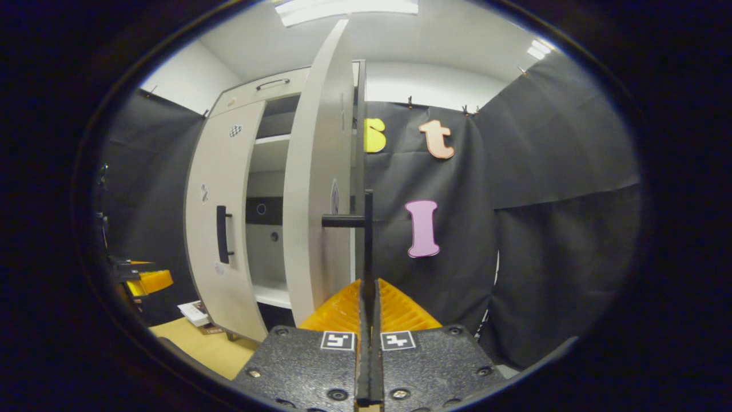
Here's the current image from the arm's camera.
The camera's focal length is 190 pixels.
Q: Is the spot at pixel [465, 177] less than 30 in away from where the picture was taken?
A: yes
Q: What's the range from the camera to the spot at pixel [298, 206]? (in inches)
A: It's roughly 3.9 in from the lens.
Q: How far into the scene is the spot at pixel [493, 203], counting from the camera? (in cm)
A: About 33.4 cm from the camera.
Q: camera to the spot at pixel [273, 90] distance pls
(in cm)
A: 14.4 cm, roughly.
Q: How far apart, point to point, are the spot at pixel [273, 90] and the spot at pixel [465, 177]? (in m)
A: Looks like 0.392 m.
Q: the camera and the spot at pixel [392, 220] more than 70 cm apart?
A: no
